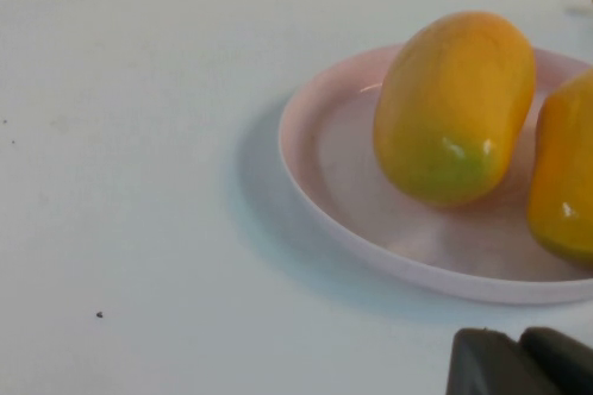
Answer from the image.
Question: How broad is the fruit seen at x=459, y=83?
Answer: 63 mm

Question: What is the true 3D distance from the pink plate seen at x=475, y=251 to the fruit seen at x=459, y=83?
Answer: 70 mm

Question: How much distance separates the camera from the fruit seen at x=459, y=83?
Answer: 289 mm

